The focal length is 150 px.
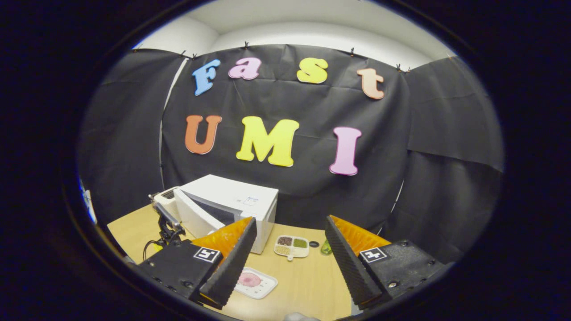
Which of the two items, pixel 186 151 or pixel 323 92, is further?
pixel 186 151

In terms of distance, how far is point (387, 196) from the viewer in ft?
2.44

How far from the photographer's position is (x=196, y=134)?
33.00 inches

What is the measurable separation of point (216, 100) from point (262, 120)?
39.0 cm

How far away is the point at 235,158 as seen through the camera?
0.87 m

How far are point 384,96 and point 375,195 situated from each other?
2.408ft

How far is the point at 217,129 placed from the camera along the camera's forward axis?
0.82 m

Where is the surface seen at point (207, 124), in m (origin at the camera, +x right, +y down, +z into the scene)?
(-0.534, -0.301, 0.823)

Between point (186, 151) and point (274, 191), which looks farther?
point (186, 151)

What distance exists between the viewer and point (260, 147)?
0.85m

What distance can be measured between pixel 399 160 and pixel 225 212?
1.00 metres

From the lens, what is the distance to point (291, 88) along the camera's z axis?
771 mm

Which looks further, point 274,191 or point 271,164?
point 271,164

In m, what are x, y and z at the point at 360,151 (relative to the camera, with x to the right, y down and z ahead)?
(0.424, -0.082, 0.743)

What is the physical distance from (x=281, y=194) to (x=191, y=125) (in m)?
0.84

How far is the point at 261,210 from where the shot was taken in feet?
1.59

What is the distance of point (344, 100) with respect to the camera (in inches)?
28.53
